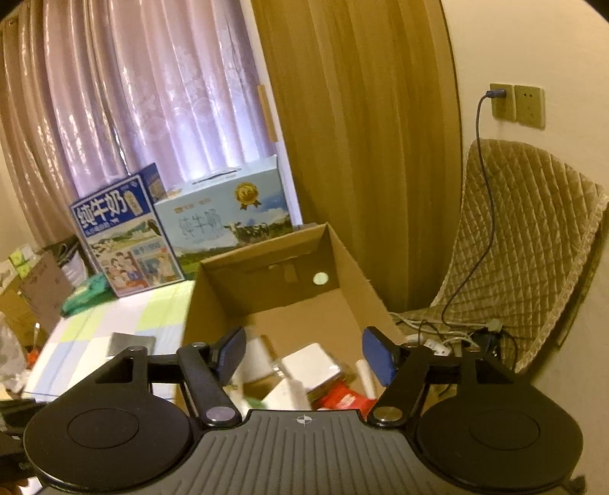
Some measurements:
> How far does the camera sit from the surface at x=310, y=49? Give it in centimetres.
52.2cm
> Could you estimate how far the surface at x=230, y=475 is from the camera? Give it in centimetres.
3.9cm
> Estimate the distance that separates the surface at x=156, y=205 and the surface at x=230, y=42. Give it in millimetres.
1099mm
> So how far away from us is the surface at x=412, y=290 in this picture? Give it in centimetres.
93.9cm
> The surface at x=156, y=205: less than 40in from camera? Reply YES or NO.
YES
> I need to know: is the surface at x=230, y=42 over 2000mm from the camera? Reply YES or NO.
NO
